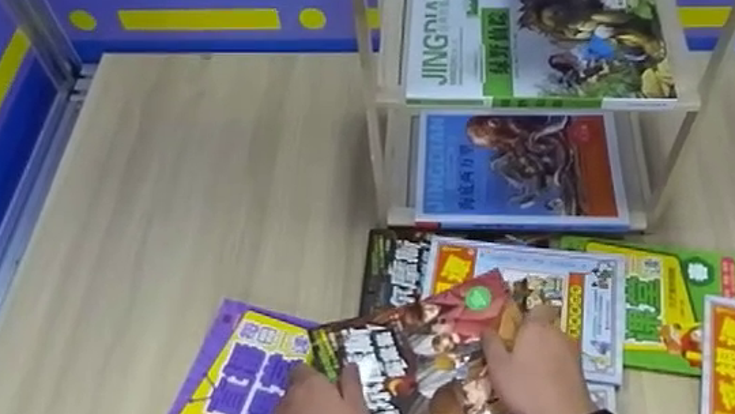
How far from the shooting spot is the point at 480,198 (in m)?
0.805

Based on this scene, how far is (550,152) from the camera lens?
2.733 ft

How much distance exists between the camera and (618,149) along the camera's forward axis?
82.9cm

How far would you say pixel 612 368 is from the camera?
69.9 cm

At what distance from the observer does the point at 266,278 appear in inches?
32.15

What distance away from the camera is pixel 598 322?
724mm

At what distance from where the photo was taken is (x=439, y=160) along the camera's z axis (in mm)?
844
